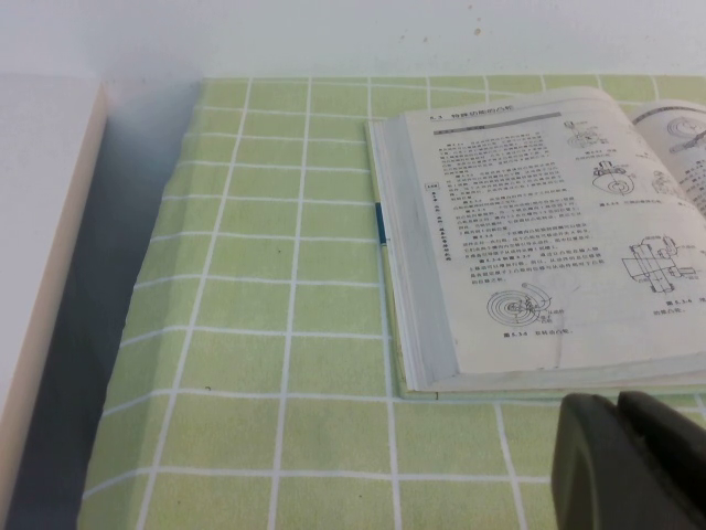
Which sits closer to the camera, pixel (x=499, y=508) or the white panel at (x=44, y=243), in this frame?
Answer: Pixel (x=499, y=508).
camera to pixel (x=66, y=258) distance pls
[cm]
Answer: 42.3cm.
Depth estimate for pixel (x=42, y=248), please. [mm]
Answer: 401mm.
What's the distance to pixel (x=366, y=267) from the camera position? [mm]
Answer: 394mm.
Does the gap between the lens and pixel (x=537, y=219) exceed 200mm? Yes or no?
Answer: Yes.
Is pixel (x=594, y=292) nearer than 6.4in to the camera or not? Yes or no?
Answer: No.
